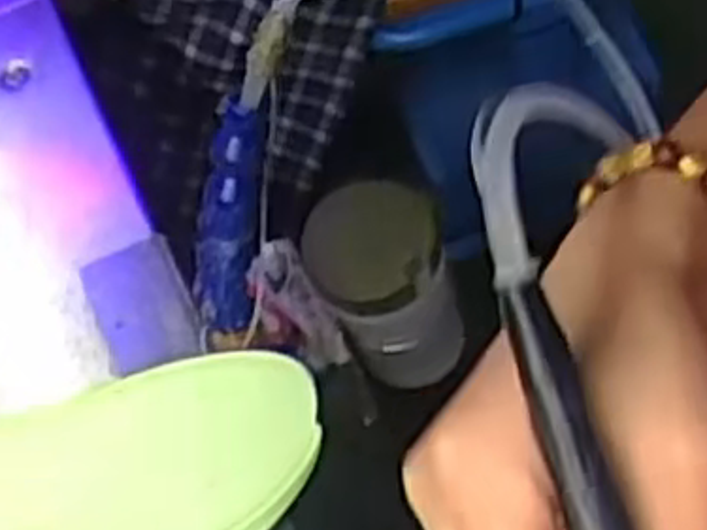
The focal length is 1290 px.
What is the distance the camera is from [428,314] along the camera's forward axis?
0.732m

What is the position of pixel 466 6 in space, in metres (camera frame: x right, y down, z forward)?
(0.092, -0.210, 1.044)

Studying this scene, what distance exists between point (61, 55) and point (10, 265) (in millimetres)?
137

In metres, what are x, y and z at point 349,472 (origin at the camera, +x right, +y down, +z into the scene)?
(-0.002, 0.125, 0.786)

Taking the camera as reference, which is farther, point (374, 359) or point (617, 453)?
point (374, 359)

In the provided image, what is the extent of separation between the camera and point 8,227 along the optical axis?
0.728m

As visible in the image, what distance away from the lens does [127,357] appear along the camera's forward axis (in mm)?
670

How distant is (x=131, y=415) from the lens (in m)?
0.619

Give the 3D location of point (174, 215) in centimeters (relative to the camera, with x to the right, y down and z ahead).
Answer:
(-16.4, -4.5, 120.5)

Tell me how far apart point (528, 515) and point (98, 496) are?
391 mm

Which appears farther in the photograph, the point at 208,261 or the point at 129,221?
the point at 129,221

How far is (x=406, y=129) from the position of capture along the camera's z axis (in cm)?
133.2

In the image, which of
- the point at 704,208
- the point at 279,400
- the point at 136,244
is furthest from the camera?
the point at 136,244

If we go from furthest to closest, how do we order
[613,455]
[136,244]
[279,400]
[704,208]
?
[136,244] → [279,400] → [704,208] → [613,455]

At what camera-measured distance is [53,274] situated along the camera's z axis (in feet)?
2.293

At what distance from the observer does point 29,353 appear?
2.246 ft

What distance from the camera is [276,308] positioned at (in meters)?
0.725

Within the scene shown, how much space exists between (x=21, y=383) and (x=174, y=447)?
113 mm

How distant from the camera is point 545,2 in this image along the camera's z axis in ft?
3.485

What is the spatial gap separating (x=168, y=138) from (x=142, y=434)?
1.899 ft

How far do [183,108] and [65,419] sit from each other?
0.554 meters

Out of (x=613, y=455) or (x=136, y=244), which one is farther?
(x=136, y=244)

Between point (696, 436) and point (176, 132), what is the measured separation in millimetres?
931
